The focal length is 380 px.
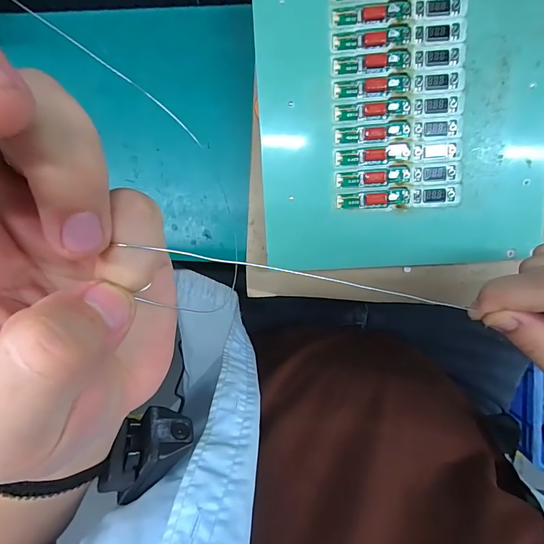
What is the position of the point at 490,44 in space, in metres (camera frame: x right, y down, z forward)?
(0.159, -0.166, 0.276)

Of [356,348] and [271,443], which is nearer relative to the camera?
[271,443]

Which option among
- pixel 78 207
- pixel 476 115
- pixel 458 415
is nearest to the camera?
pixel 78 207

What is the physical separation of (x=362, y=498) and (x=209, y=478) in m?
0.088

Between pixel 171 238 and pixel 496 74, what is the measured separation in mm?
286

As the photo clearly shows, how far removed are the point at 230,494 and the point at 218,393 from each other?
0.078 m

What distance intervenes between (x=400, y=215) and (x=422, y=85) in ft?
0.319

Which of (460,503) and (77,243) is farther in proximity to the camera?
(460,503)

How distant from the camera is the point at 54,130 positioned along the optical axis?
91mm

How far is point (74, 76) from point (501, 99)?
34.6cm

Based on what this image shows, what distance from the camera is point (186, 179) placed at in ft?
1.086

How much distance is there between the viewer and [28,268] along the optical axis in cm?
11.8

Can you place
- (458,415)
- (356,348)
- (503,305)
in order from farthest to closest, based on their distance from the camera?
1. (356,348)
2. (458,415)
3. (503,305)

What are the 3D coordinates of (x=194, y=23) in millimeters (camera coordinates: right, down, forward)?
(-67, -216, 329)

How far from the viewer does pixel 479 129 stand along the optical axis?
0.944ft

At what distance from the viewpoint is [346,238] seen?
311mm

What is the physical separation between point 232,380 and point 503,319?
0.186 metres

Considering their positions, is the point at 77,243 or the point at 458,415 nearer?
the point at 77,243

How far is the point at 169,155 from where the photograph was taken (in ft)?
1.087

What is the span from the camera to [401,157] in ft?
0.968

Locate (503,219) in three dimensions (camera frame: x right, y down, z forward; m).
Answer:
(0.183, -0.041, 0.300)

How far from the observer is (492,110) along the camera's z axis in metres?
0.285

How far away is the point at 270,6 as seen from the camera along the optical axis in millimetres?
278
